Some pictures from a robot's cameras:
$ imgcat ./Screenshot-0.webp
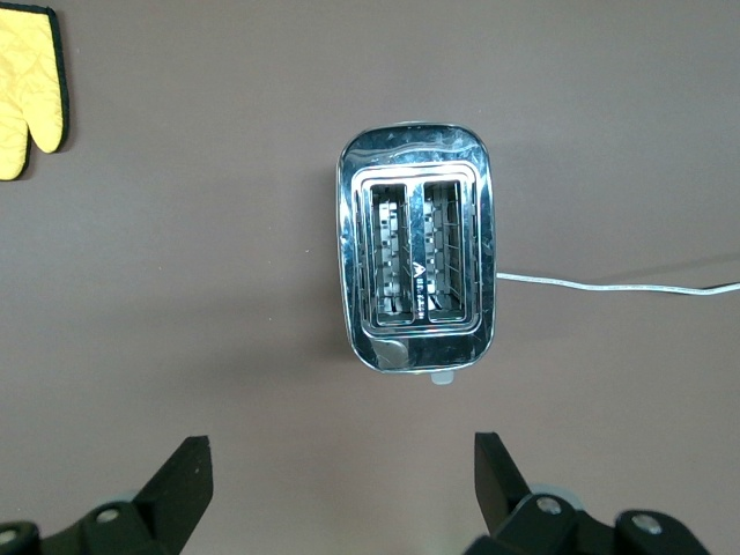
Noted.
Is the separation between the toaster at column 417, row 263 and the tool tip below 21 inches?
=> yes
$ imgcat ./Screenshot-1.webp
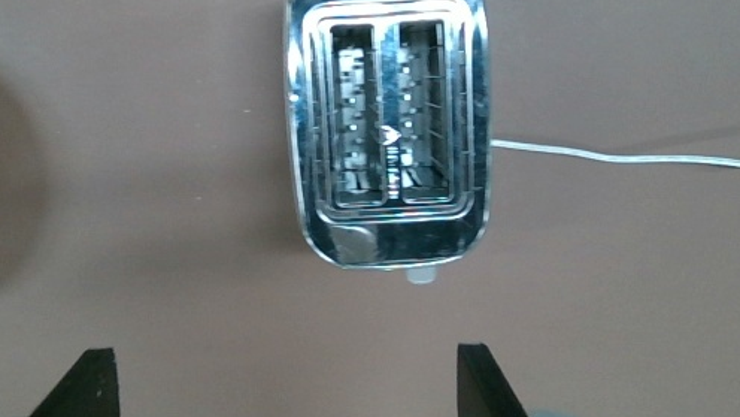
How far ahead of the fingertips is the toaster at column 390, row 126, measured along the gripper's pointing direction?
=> 11.3 inches
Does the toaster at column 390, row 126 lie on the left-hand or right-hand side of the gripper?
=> right
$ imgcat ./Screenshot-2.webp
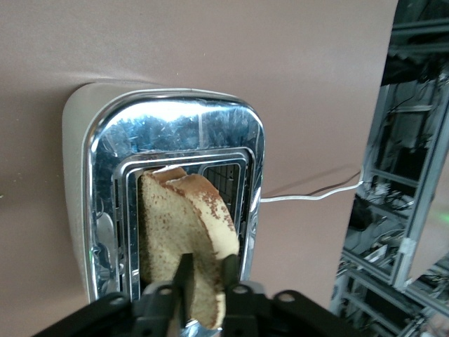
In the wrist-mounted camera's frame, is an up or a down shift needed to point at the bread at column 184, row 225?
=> up
